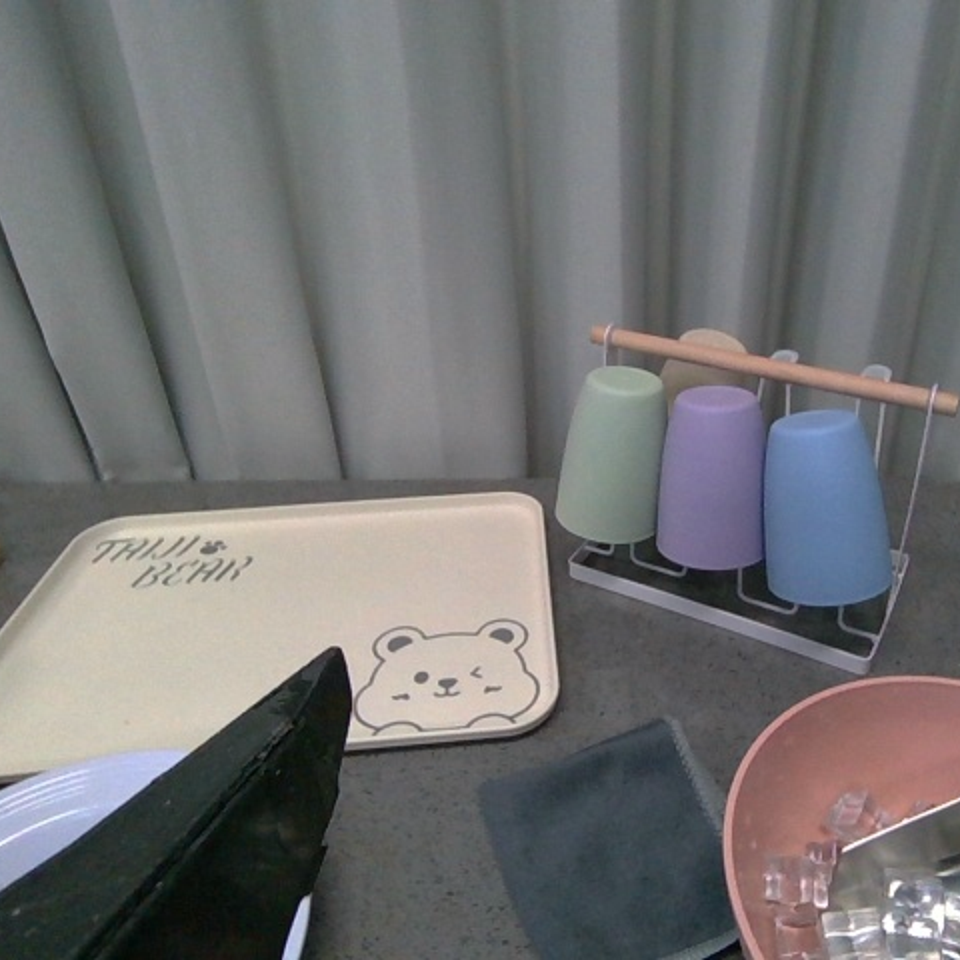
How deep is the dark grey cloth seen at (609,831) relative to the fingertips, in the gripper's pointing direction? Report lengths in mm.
193 mm
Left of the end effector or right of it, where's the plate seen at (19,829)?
Left
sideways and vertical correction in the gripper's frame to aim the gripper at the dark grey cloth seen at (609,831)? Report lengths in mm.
Left: 4 mm, down: 291 mm
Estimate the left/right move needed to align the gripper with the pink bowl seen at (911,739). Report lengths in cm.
Right: 14.4 cm
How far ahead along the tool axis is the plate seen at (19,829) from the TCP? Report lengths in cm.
18.0 cm
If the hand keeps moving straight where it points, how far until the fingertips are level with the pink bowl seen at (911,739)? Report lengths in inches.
7.8 in
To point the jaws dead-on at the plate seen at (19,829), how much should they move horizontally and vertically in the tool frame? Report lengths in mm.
Left: 300 mm, down: 277 mm
